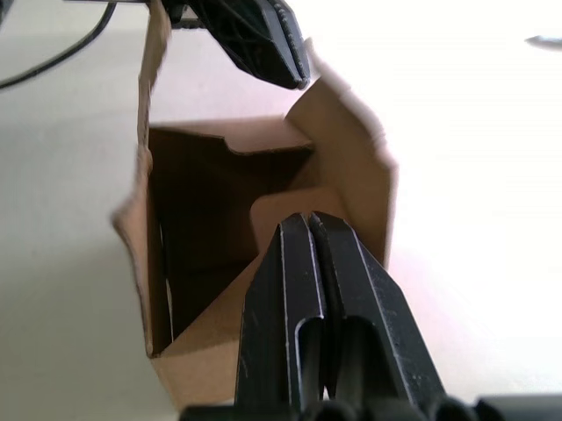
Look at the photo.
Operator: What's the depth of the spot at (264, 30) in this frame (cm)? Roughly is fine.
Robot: 13cm
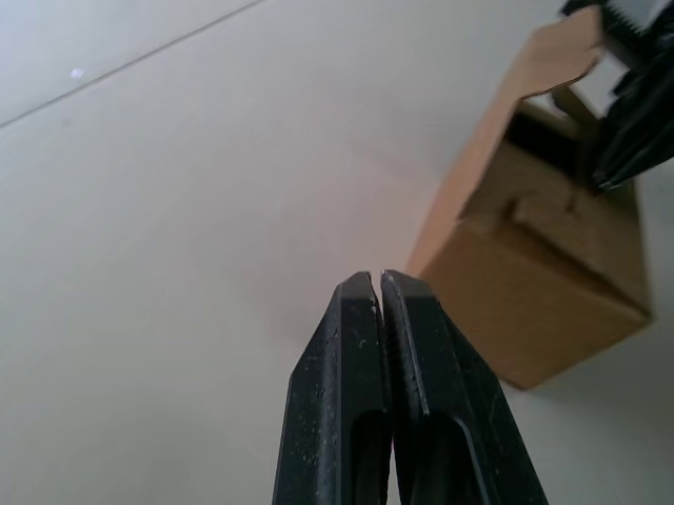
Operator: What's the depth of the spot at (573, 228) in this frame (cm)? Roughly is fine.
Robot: 13cm
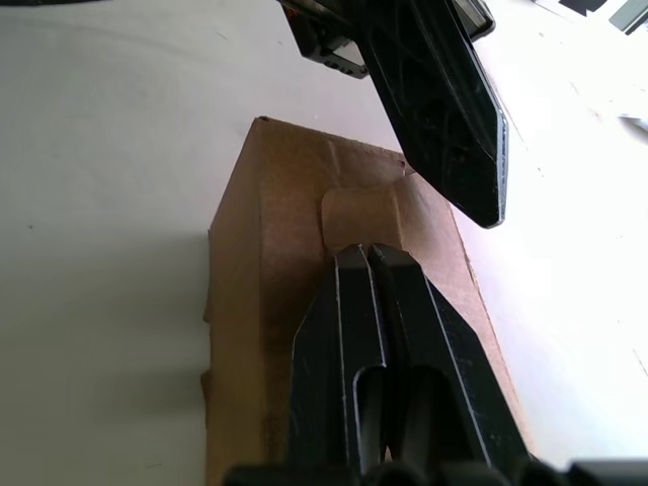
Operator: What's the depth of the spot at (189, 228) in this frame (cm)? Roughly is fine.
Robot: 14cm
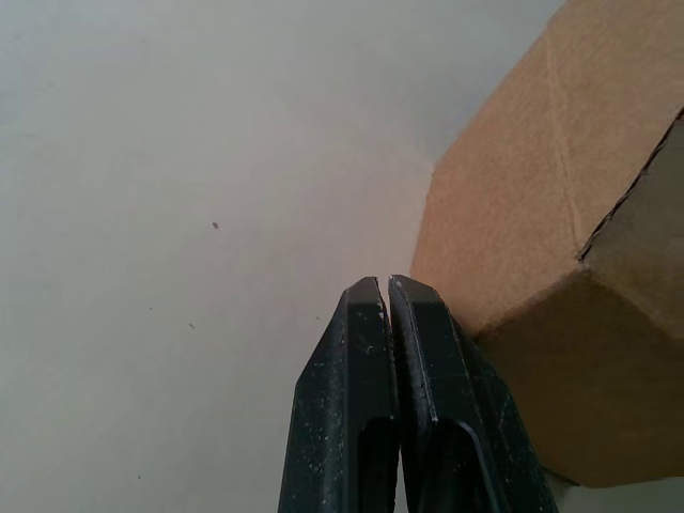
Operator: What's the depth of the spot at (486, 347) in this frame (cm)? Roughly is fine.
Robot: 7cm
